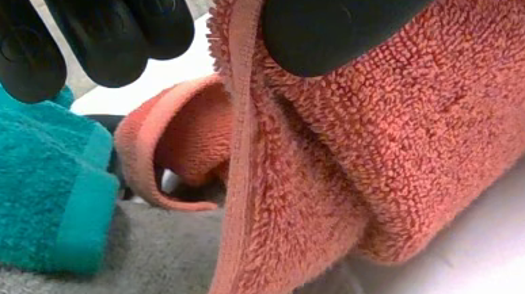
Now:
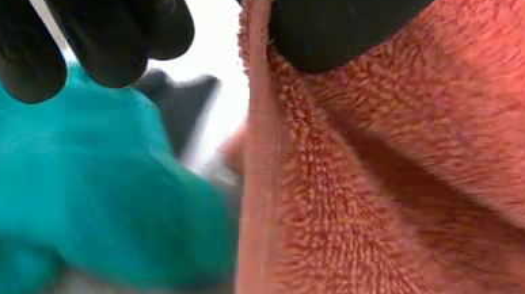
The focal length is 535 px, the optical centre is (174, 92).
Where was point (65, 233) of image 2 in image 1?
out of view
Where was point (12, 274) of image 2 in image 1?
out of view
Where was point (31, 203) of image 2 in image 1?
out of view
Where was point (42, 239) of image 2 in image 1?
out of view
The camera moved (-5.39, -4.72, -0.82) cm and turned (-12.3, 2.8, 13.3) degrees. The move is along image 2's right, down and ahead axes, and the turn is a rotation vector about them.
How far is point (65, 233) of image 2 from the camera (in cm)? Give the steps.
In image 1: out of view, so can't triangulate
Depth by eye ≈ 21.6 cm
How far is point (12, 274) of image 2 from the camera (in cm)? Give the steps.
In image 1: out of view, so can't triangulate
Depth by eye ≈ 22.0 cm
